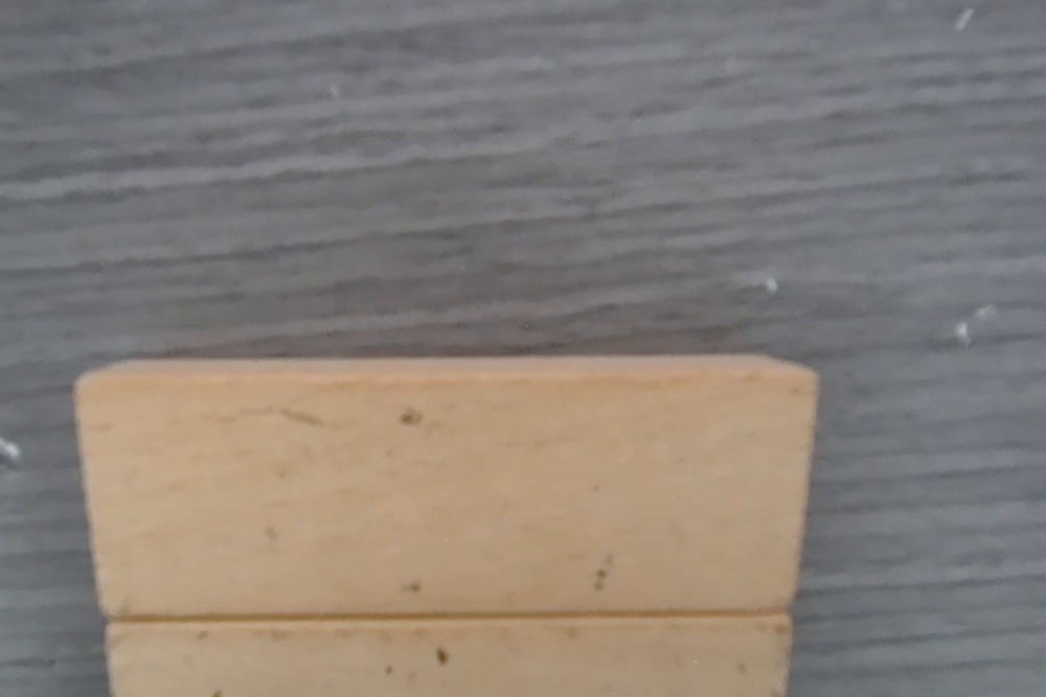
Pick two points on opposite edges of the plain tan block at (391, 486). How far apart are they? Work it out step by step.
Actual size ≈ 7.4 cm
Endpoints: (86, 489), (806, 483)
Apparent size = √((806 − 86)² + (489 − 483)²) = 720 px
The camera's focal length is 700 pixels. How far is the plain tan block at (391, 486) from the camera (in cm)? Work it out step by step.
Depth = focal length × actual size / apparent size = 700 × 7.4 / 720 = 7.2 cm
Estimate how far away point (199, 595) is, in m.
0.074
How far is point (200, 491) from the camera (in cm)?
7.2
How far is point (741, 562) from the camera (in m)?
0.073
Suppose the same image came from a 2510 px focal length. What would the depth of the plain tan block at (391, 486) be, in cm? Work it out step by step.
Depth = focal length × actual size / apparent size = 2510 × 7.4 / 720 = 25.8 cm
